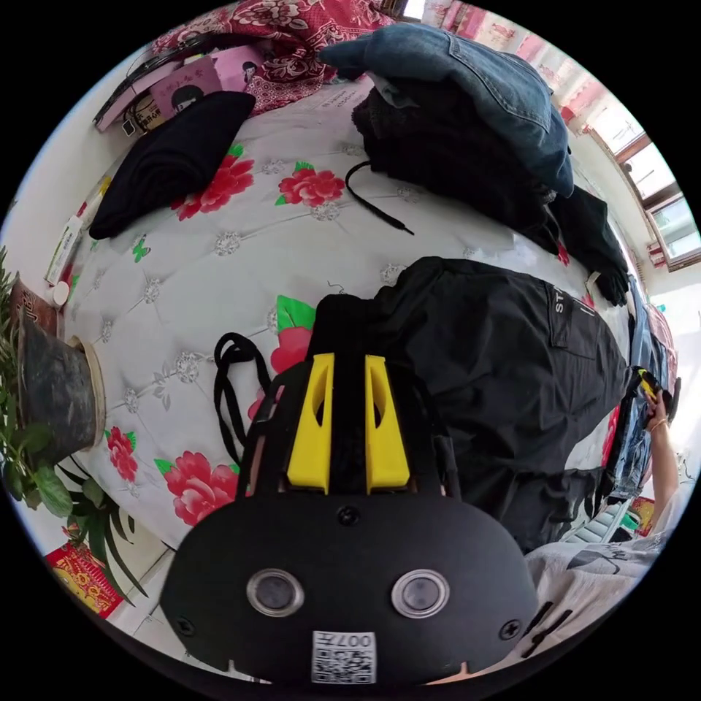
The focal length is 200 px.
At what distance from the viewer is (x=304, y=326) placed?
17.6 cm

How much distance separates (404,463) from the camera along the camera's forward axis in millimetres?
65

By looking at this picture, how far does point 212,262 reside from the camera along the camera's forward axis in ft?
0.56

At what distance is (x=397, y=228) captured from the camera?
0.635 feet

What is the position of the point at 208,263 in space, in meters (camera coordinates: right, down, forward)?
(-0.149, -0.096, 0.171)

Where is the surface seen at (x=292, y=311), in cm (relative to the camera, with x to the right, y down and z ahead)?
(-5.3, -3.9, 17.6)

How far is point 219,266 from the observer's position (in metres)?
0.17

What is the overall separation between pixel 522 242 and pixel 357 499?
37.4 cm

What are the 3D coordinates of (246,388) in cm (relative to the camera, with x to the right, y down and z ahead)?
(-9.4, 3.0, 16.8)

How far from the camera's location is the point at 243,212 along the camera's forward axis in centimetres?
17.8

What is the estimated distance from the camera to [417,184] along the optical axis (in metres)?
0.20

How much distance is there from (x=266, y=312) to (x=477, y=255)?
0.24 m

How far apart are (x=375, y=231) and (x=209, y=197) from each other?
0.22 m

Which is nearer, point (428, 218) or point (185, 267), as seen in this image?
point (185, 267)

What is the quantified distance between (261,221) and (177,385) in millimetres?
190

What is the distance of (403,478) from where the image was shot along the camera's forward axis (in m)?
0.06

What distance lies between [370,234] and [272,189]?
5.24 inches

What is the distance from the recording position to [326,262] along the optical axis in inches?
7.19

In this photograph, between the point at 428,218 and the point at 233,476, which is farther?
the point at 428,218

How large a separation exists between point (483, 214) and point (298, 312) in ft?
0.93

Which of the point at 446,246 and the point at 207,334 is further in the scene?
the point at 446,246
